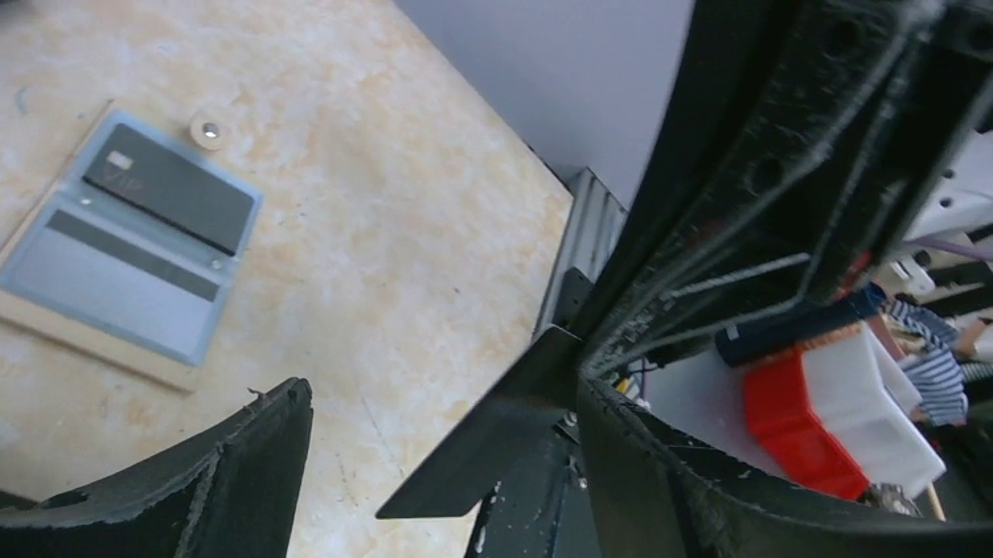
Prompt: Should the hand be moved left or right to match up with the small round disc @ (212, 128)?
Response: Left

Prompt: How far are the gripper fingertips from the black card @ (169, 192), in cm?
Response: Roughly 25.3 centimeters

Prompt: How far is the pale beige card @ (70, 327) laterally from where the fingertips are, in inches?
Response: Left: 6.9 inches

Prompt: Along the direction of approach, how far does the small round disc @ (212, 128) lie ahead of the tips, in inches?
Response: Roughly 9.6 inches

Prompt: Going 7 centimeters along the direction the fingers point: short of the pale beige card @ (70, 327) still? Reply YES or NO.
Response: YES

